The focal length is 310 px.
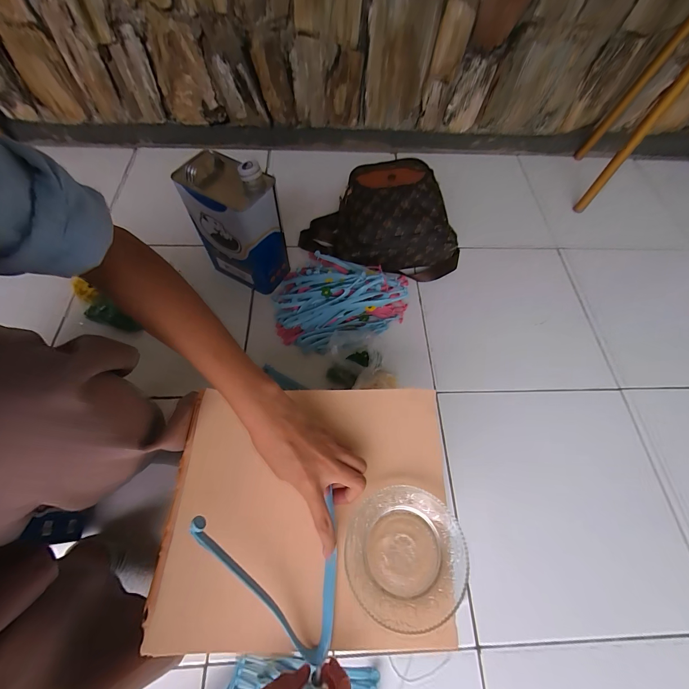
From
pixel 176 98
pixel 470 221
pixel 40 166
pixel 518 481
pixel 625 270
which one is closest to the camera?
pixel 40 166

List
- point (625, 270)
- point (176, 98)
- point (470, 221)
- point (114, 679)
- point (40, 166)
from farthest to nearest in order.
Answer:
point (470, 221) > point (625, 270) > point (176, 98) > point (114, 679) > point (40, 166)

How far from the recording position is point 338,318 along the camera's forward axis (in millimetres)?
665

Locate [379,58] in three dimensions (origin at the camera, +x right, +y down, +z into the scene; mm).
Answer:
(83, -685, 752)

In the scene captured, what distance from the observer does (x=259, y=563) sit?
0.979 feet

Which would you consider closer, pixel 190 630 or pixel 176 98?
pixel 190 630

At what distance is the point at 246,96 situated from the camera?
819mm

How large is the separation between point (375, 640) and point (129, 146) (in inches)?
48.14

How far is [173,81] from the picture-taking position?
78.4cm

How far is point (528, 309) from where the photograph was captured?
0.724 metres

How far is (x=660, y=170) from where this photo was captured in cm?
97.3

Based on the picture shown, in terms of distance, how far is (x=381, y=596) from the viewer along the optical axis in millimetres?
292

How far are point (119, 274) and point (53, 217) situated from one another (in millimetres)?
54

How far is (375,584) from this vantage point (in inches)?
11.80

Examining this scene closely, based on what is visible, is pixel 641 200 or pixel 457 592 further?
pixel 641 200

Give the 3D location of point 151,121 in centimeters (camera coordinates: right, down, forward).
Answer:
(-53.4, -61.4, 86.8)

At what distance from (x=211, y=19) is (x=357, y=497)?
101.9cm

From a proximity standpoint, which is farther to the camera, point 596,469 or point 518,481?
point 518,481

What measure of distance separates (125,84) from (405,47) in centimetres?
70.3

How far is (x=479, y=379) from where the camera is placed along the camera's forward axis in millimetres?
699

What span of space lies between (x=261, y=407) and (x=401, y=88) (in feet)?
3.047

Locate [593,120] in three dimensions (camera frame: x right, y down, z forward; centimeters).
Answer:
(70.9, -64.0, 89.8)

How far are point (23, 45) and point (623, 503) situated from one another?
1.616m
